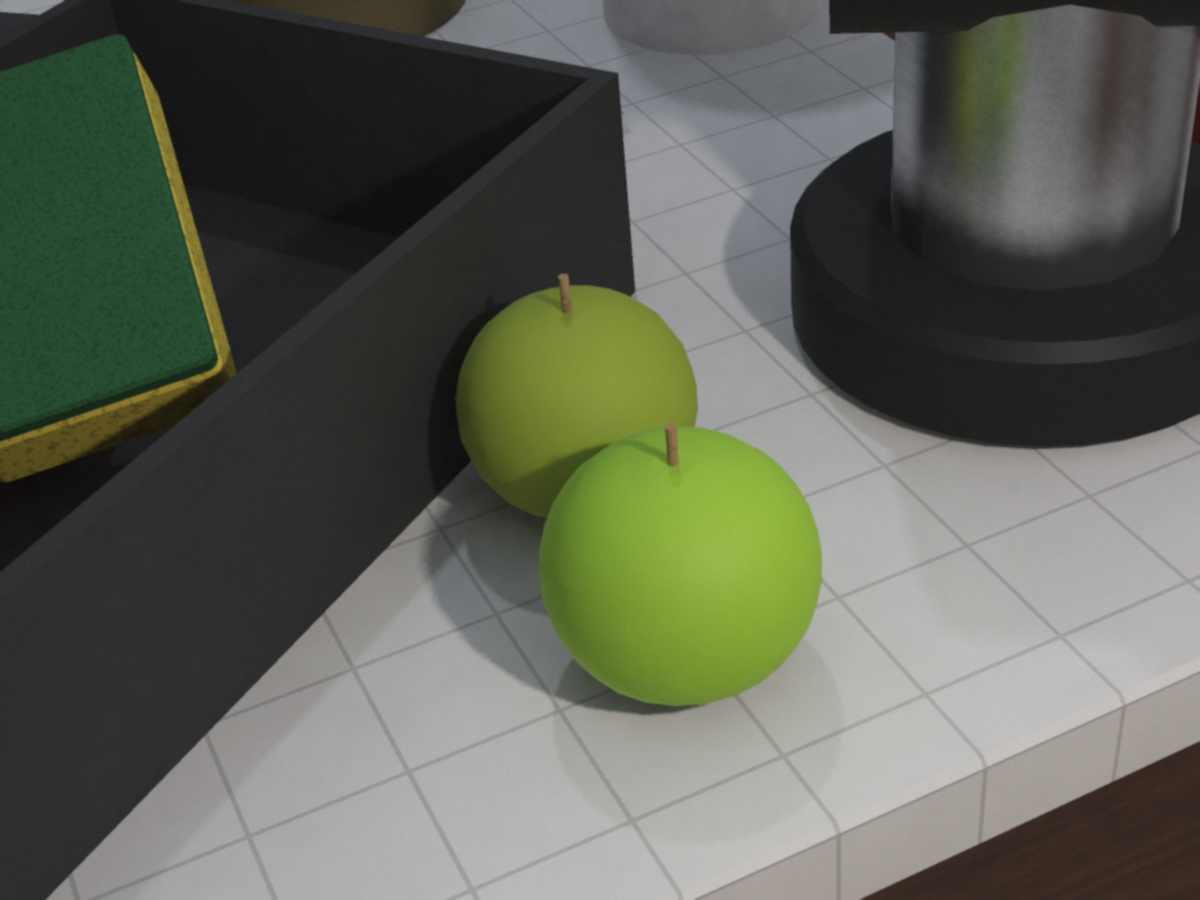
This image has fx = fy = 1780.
<question>Quick check: how far is the spot at (263, 0) from the spot at (24, 838), in millimetres?</question>
<answer>414 millimeters</answer>
<question>Report the point-to-point distance between the spot at (641, 429) and the spot at (213, 231). I need it in millimetres.</question>
<answer>Around 228 millimeters, point to point.</answer>
<question>The spot at (213, 231) — depth, in millimetres?</question>
<answer>About 603 millimeters from the camera.</answer>
<question>Camera distance of the spot at (641, 429), in millimetres?</question>
<answer>Close to 439 millimeters.</answer>
<question>At what distance from the camera does the spot at (43, 199) appear, in millimetres?</question>
<answer>438 millimeters or so.</answer>
<question>At what distance from the camera does the spot at (787, 438) appear, in millimetres?</question>
<answer>It's 493 millimeters away.</answer>
<question>distance from camera to the spot at (264, 207), in millimetres?</question>
<answer>Around 614 millimeters.</answer>
